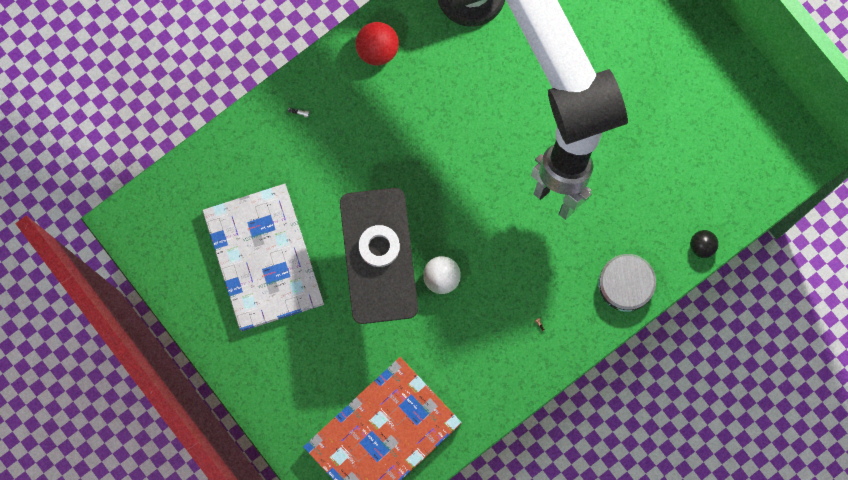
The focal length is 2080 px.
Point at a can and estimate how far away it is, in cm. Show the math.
Pixel: (627, 282)
Edge pixels: (599, 283), (655, 283)
Apparent size = 655 - 599 = 56 px
True size: about 8.4 cm
Distance from the camera = focal length * true size / apparent size = 2080 * 8.4 / 56 = 312.0 cm
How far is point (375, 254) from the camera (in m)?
3.050
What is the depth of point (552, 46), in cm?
286.8
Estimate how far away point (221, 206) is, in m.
3.166
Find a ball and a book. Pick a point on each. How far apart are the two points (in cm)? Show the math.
Ball: at (441, 275), depth: about 311.4 cm
Book: at (263, 257), depth: about 315.5 cm
Offset across the image: about 27.1 cm
Depth offset = 315.5 - 311.4 = 4.1 cm
Straight-line distance = sqrt(offset across the image^2 + depth offset^2) = sqrt(27.1^2 + 4.1^2) = 27.4 cm
